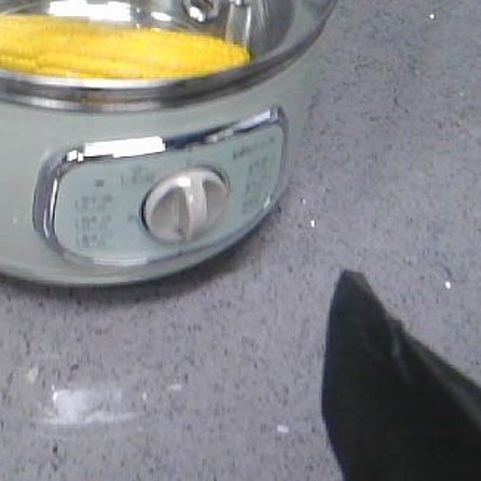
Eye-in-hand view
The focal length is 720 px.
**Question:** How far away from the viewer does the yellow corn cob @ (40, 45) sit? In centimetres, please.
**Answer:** 37.6 centimetres

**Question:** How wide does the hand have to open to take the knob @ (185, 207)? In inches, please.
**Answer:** 1.5 inches

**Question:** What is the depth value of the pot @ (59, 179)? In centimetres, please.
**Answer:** 29.6 centimetres

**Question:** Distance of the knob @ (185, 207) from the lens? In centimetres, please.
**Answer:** 30.3 centimetres

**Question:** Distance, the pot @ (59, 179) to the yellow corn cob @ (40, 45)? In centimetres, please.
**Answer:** 10.9 centimetres

